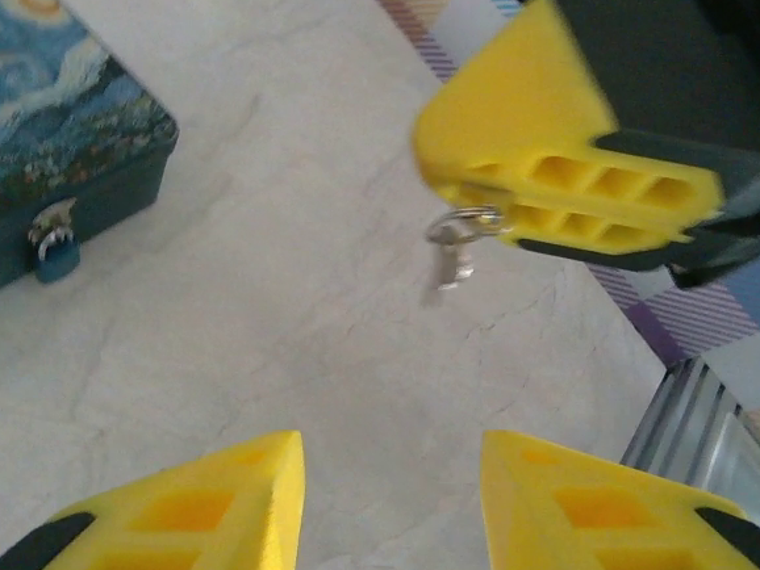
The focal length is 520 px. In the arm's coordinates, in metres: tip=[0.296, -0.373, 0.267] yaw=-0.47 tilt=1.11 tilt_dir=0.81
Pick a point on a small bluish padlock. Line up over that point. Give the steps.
Small bluish padlock: pixel (55, 252)
Where the gripper would land: (155, 548)
Offset right in the picture ≈ -0.092 m
Offset up in the picture ≈ 0.141 m
Picture right, in the arm's axes = (cos(yaw), sin(yaw)) = (cos(-0.47), sin(-0.47)) = (0.892, -0.453)
Picture up, in the arm's axes = (-sin(yaw), cos(yaw)) = (0.453, 0.892)
Move = offset right × picture right + offset up × picture up = -0.092 × (0.892, -0.453) + 0.141 × (0.453, 0.892) = (-0.018, 0.167) m
Goal = tip + move = (0.296, -0.373) + (-0.018, 0.167) = (0.278, -0.206) m
Length of the move = √((-0.018)² + 0.167²) = 0.168 m
Already lined up (within 0.02 m)? 0.168 ≥ 0.02, so no
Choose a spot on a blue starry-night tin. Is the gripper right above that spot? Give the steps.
Blue starry-night tin: pixel (57, 130)
Where the gripper would land: (155, 548)
Offset right in the picture ≈ -0.106 m
Offset up in the picture ≈ 0.185 m
Picture right, in the arm's axes = (cos(yaw), sin(yaw)) = (cos(-0.47), sin(-0.47)) = (0.892, -0.453)
Picture up, in the arm's axes = (-sin(yaw), cos(yaw)) = (0.453, 0.892)
Move = offset right × picture right + offset up × picture up = -0.106 × (0.892, -0.453) + 0.185 × (0.453, 0.892) = (-0.011, 0.213) m
Goal = tip + move = (0.296, -0.373) + (-0.011, 0.213) = (0.285, -0.160) m
Length of the move = √((-0.011)² + 0.213²) = 0.213 m
Lined up (within 0.02 m)? 0.213 ≥ 0.02, so no
